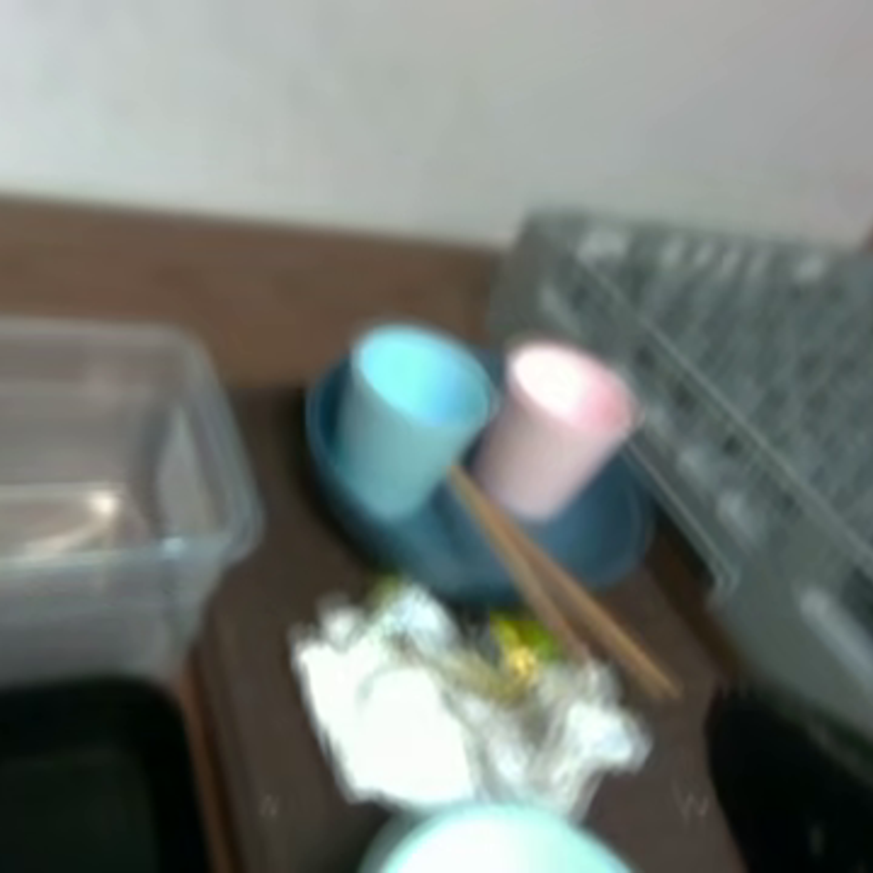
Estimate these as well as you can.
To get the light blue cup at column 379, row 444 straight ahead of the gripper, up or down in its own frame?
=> down
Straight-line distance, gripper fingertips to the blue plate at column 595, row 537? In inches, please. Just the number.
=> 15
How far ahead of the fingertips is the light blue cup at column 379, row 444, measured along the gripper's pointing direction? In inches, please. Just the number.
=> 11
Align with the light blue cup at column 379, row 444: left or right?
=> right
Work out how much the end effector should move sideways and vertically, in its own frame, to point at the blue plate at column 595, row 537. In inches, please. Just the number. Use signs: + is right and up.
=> [6, -7]
